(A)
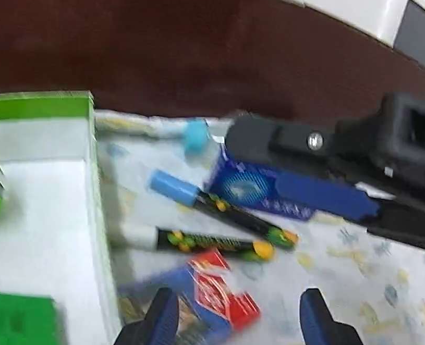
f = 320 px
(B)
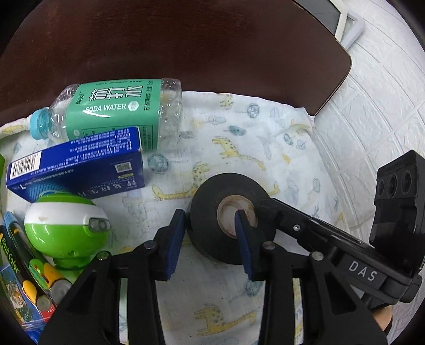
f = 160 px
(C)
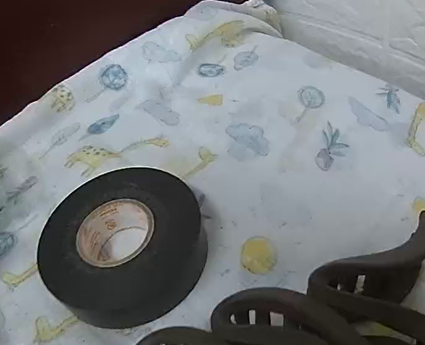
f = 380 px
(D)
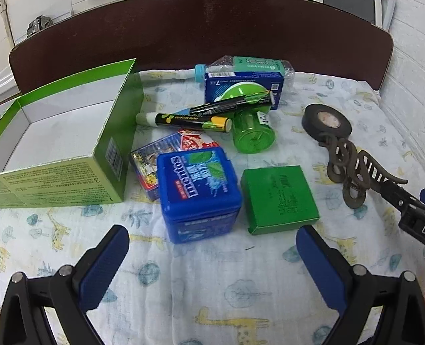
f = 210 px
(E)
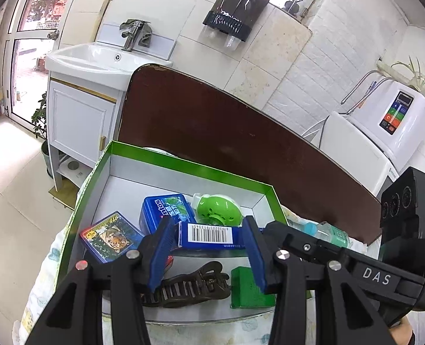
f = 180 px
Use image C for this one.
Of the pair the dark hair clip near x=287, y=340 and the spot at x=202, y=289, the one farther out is the spot at x=202, y=289.
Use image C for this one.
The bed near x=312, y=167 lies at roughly 0.186 meters from the camera.
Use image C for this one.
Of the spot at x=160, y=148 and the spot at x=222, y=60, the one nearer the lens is the spot at x=160, y=148.
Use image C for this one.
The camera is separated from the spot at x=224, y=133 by 0.215 meters.
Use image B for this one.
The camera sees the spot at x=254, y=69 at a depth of 0.155 meters.
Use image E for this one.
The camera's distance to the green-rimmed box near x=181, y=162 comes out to 0.257 meters.
